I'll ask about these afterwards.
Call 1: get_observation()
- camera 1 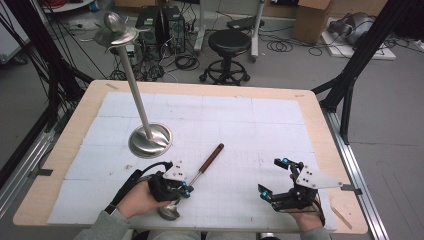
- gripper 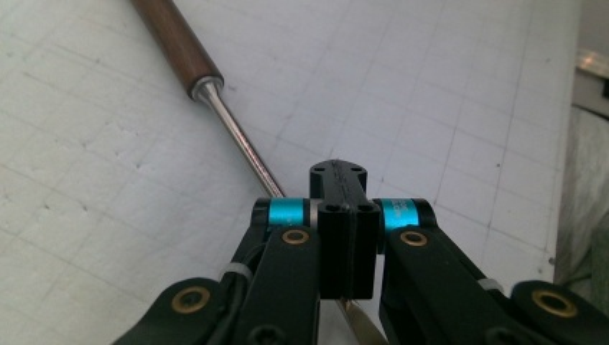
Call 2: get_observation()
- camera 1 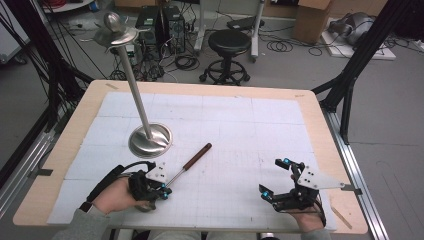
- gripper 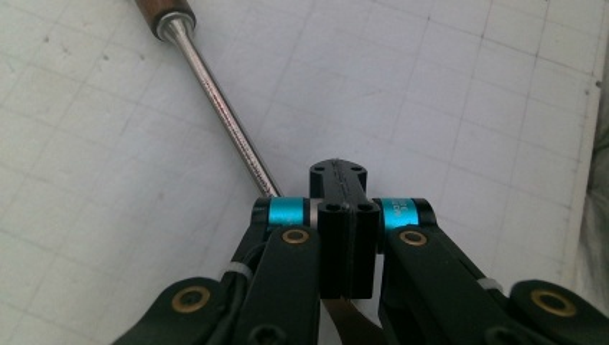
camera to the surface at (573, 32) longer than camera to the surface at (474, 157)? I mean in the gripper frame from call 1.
yep
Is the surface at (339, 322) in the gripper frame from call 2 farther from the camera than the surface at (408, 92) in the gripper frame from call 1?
nope
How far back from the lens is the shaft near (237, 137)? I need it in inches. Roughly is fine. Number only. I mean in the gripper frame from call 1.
5
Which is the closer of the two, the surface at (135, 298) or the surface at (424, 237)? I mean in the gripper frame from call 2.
surface at (424, 237)
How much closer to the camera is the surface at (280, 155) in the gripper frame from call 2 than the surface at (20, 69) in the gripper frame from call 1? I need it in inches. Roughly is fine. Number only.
1
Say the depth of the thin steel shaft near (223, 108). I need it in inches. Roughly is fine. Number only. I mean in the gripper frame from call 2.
4
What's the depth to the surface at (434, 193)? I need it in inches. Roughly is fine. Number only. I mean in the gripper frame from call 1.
5
